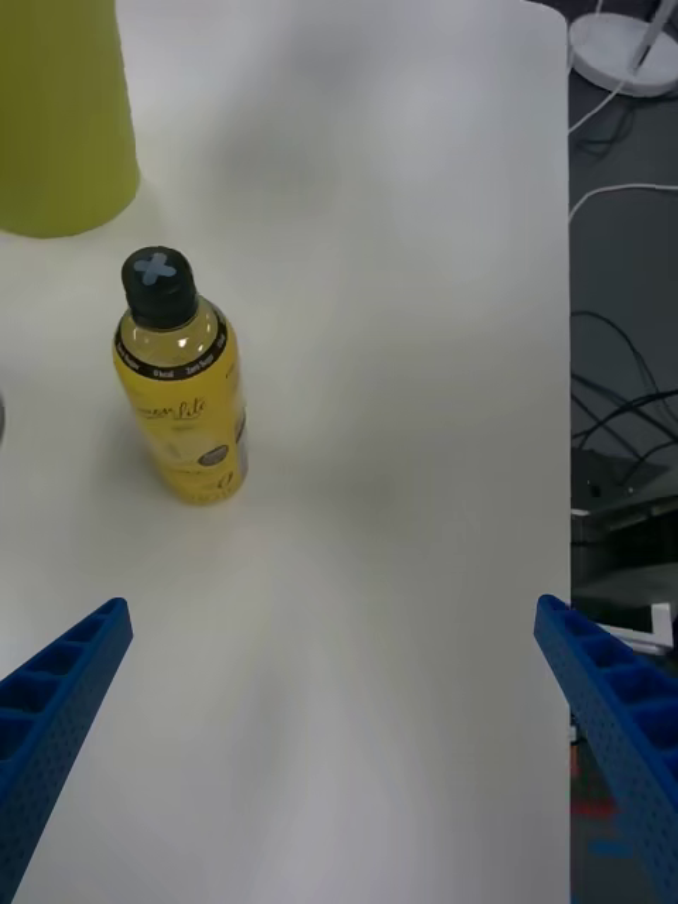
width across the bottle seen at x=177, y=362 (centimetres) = 5.9
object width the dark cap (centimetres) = 2.9
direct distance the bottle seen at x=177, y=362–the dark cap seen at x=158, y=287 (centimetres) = 4.0
